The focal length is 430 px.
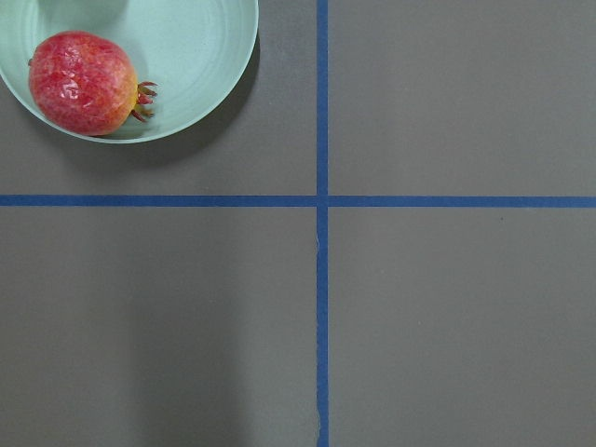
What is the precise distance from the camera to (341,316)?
388 mm

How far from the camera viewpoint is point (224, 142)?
389 mm

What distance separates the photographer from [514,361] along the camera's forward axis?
0.393 metres

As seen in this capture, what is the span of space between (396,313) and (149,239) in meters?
0.231

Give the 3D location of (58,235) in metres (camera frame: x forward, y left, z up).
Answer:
(0.378, 0.212, -0.012)

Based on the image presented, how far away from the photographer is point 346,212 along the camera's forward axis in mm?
392

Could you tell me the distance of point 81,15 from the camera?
0.379 m

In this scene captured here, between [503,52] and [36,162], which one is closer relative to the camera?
[36,162]

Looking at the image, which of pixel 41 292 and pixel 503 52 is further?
pixel 503 52

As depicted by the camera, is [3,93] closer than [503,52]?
Yes

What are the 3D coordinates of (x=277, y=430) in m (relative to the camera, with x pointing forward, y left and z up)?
(0.380, 0.018, -0.185)

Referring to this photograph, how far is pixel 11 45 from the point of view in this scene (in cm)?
36.0

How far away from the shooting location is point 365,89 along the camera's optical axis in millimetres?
397

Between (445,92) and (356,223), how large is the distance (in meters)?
0.149

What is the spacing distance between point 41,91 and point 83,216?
4.56 inches

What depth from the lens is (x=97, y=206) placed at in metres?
0.381

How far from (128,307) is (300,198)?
7.08 inches

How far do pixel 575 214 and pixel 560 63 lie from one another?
0.145 m

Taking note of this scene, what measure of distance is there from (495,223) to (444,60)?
0.159 metres

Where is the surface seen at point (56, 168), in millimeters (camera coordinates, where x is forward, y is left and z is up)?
(381, 215, 48)

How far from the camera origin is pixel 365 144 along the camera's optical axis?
1.297 ft
